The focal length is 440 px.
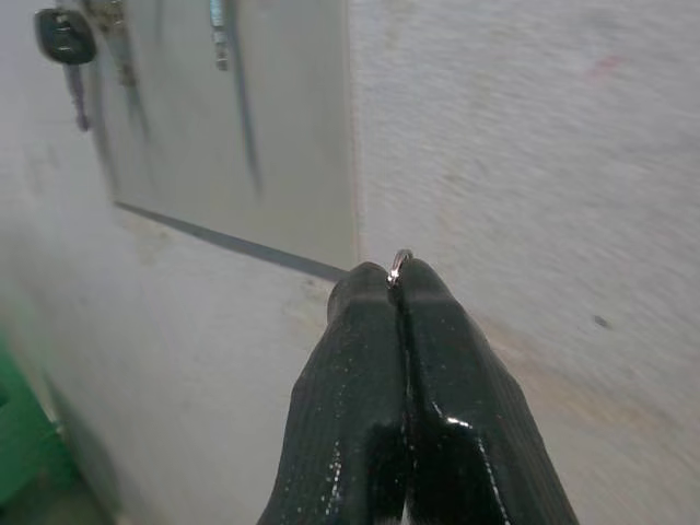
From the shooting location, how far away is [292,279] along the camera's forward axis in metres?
0.248

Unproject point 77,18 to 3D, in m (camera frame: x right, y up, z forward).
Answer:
(-0.187, 0.164, 0.303)

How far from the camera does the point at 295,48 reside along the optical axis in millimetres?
189

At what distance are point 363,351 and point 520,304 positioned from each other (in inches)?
4.38

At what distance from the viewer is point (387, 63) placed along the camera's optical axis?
0.164m

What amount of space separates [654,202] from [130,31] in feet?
0.983

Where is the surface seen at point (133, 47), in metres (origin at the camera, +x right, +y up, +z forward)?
(-0.138, 0.134, 0.282)

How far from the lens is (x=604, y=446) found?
15.7cm

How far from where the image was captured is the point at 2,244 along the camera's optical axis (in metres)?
0.876

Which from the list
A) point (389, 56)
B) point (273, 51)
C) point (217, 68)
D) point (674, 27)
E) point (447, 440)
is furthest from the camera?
point (217, 68)

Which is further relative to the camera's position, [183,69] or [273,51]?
[183,69]

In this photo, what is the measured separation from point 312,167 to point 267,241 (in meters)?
0.062

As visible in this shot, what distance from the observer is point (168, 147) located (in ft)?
0.960

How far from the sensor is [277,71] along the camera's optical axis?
0.201 m

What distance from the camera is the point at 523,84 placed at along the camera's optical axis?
135 mm

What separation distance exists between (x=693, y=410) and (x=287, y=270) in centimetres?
18.5

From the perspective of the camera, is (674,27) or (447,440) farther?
(674,27)

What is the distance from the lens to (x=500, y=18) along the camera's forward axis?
13.4 cm

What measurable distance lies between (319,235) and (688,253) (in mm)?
145

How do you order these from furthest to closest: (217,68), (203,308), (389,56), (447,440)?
(203,308) → (217,68) → (389,56) → (447,440)

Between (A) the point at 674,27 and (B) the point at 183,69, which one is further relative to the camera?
(B) the point at 183,69

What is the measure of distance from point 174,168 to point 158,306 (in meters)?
0.168

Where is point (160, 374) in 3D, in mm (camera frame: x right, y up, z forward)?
(-205, -127, 477)
